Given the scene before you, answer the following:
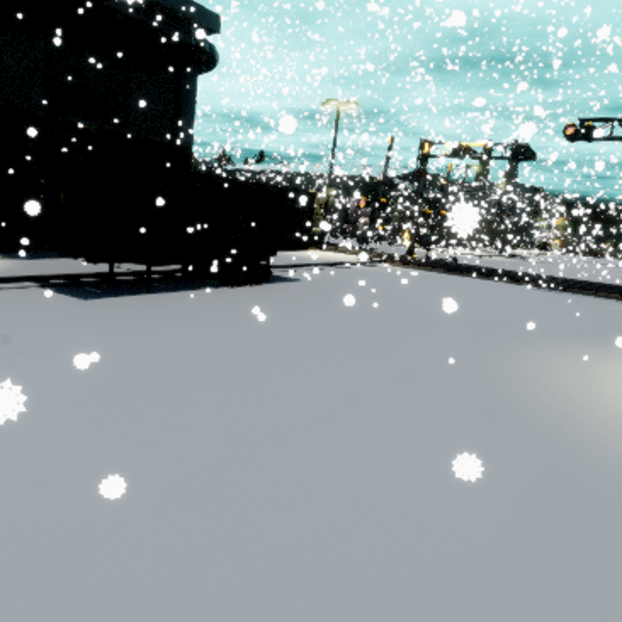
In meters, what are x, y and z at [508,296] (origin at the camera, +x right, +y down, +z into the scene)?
(8.93, -0.61, 25.77)

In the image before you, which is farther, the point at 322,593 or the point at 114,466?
the point at 114,466

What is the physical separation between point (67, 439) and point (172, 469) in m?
1.34

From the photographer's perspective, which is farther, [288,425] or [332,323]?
[332,323]

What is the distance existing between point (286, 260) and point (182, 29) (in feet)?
37.4

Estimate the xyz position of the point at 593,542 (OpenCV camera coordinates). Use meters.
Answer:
(2.61, 2.17, 5.25)

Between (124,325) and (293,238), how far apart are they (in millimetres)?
11179

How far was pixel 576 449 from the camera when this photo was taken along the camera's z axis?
7613mm

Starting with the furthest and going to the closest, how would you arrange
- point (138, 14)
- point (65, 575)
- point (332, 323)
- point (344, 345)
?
point (138, 14), point (332, 323), point (344, 345), point (65, 575)

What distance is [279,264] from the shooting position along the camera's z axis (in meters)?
25.5

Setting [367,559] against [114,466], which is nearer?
[367,559]

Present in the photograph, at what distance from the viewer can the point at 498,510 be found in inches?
220

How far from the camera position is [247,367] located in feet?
30.8

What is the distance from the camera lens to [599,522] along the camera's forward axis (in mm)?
5645

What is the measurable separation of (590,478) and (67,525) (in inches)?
230

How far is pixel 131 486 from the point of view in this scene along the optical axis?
197 inches

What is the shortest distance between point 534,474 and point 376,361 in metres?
4.66

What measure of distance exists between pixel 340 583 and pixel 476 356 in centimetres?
922

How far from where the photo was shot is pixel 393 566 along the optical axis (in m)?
4.41

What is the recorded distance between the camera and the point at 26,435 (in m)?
5.71

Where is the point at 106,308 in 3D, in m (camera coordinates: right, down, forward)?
(-4.97, -0.05, 12.75)

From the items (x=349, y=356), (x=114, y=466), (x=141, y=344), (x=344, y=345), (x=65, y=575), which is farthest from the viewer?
(x=344, y=345)

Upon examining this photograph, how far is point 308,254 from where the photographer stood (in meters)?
32.9
